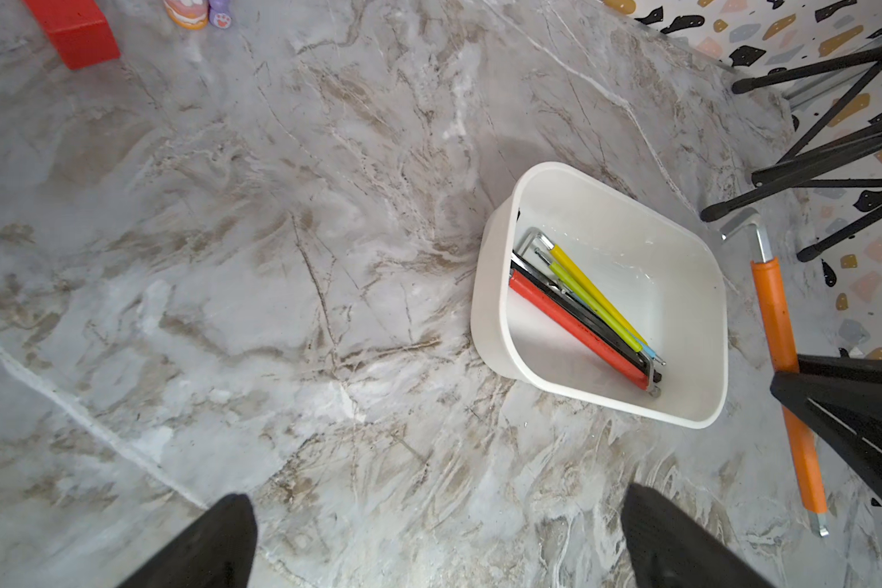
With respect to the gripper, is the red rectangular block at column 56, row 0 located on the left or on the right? left
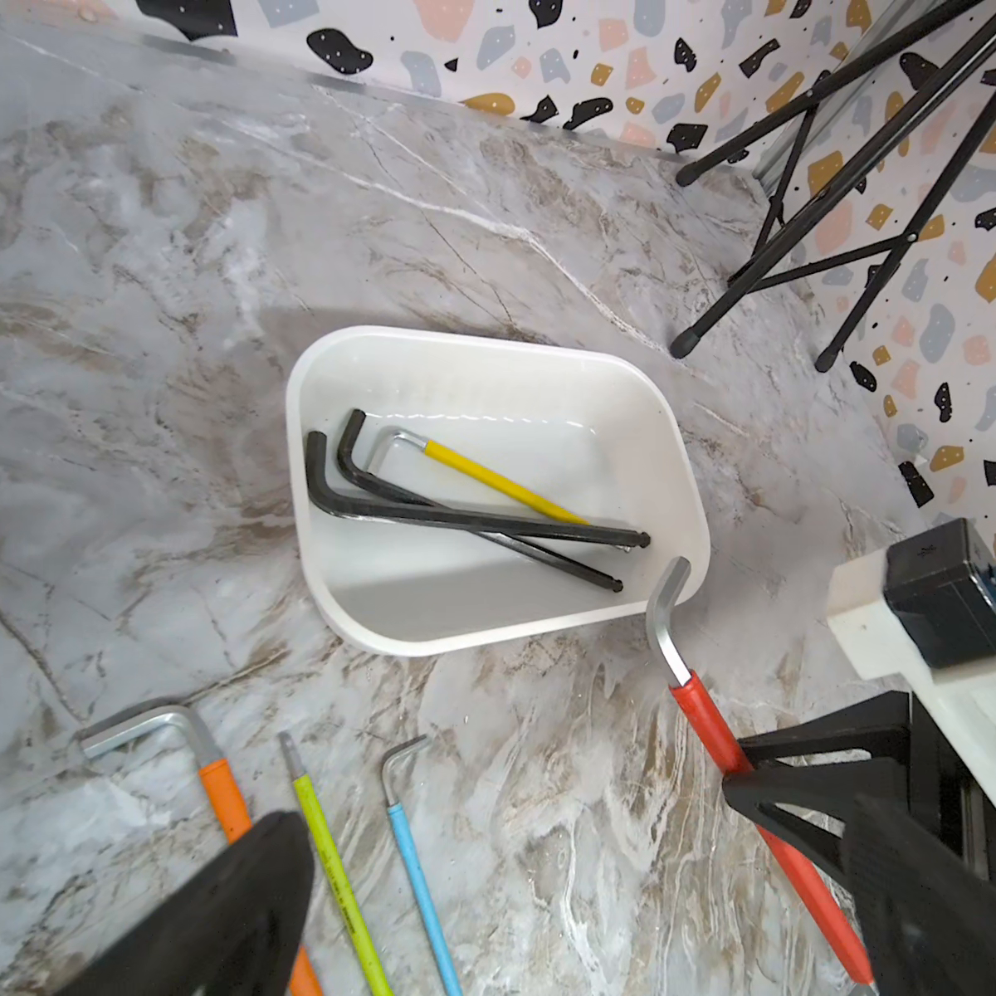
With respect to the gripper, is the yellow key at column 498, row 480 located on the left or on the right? left
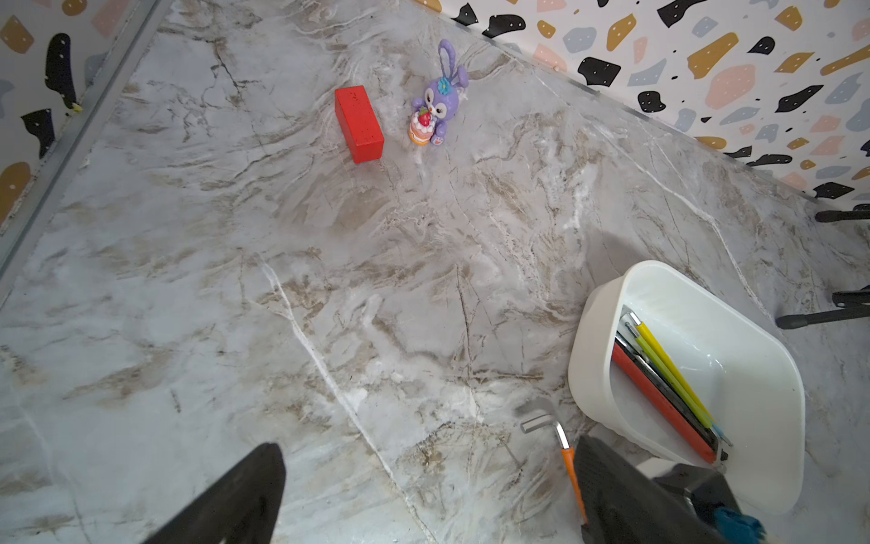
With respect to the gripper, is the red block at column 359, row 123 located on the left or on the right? left
